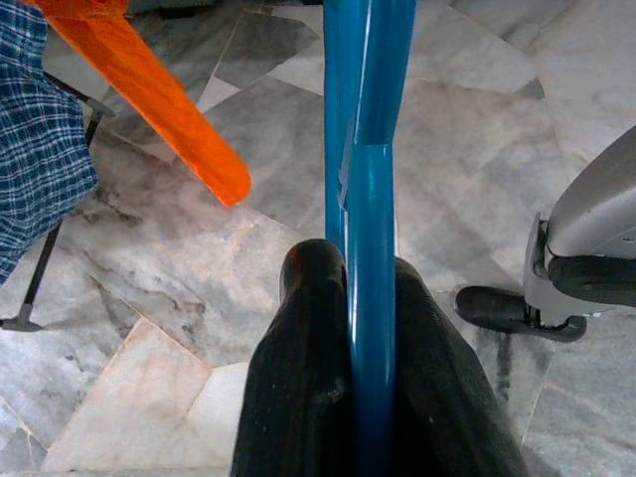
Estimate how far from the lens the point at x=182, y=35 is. 106.6 centimeters
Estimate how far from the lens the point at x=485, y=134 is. 79.5 centimeters
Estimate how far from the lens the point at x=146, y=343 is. 78.7 centimeters
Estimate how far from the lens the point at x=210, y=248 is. 82.5 centimeters
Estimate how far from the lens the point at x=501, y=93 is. 82.1 centimeters
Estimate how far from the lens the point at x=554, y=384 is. 61.7 centimeters
